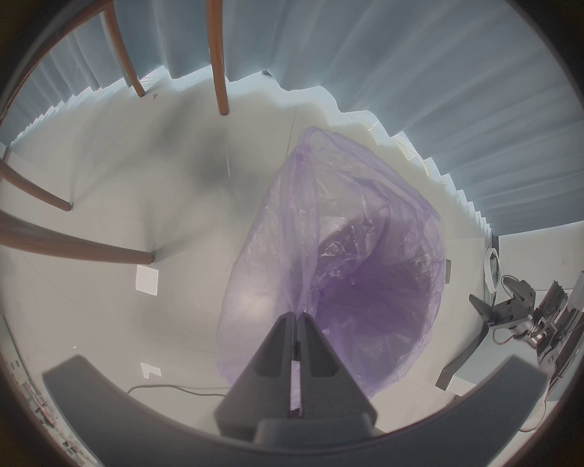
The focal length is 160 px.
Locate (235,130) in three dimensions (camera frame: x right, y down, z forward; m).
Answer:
(-0.152, -0.278, 0.362)

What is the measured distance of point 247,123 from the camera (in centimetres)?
37.3

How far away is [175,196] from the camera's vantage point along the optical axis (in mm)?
305

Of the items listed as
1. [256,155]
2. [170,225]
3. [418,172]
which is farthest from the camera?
[418,172]

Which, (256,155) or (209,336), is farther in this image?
(256,155)

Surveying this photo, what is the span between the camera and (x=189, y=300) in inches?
11.60

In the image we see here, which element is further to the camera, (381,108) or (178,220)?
(381,108)

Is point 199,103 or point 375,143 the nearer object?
point 199,103

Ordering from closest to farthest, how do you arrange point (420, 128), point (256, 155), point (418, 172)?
point (256, 155) < point (420, 128) < point (418, 172)

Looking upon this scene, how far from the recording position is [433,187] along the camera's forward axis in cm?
58.9

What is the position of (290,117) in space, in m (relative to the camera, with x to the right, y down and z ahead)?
(-0.006, -0.357, 0.413)

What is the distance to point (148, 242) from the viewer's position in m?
0.278

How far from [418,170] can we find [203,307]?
3.067 ft

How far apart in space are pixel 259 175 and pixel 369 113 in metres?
0.511

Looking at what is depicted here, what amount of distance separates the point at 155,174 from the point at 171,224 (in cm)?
13.9

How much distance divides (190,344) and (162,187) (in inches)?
14.83

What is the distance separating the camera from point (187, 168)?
0.318 metres

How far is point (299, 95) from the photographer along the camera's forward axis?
16.86 inches

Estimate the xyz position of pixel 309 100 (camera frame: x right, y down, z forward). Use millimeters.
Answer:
(61, -464, 440)

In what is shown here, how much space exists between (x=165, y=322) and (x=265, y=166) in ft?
1.477

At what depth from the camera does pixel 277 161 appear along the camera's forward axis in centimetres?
38.7

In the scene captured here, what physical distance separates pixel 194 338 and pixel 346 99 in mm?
766

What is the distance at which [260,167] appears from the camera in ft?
1.220
